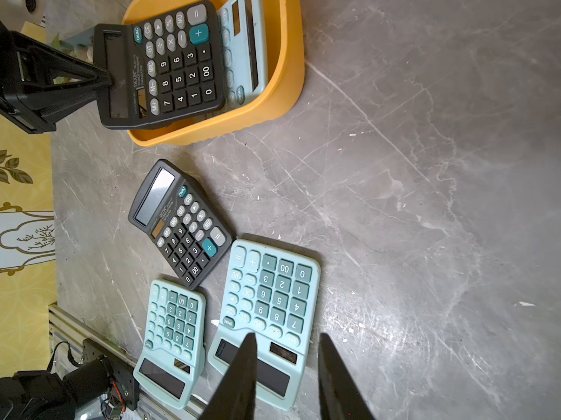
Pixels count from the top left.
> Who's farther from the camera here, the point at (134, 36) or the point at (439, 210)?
The point at (134, 36).
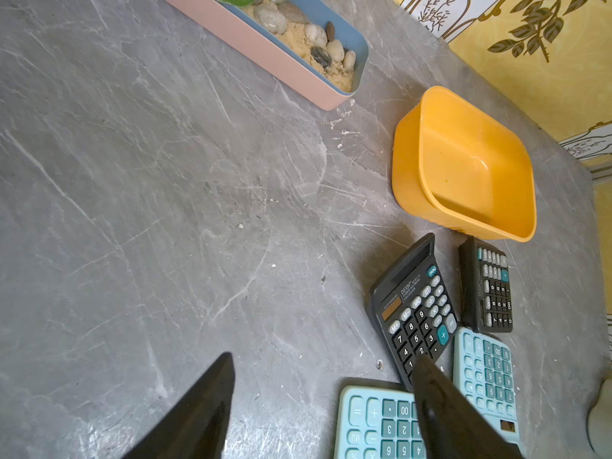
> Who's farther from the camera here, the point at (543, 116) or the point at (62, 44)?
The point at (543, 116).
